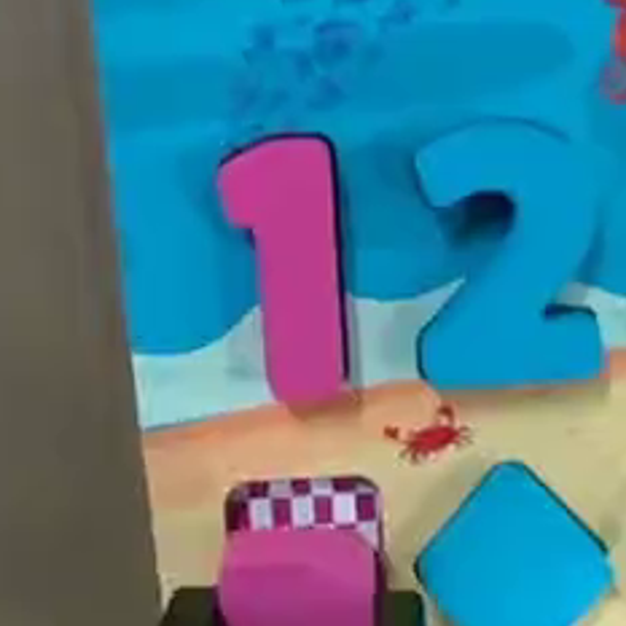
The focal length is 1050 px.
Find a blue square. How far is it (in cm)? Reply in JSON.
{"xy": [517, 568], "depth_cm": 16.6}
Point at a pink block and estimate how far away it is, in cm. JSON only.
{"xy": [302, 589], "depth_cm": 14.7}
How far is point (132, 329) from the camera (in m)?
0.157
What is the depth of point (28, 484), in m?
0.170
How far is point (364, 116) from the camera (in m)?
0.152
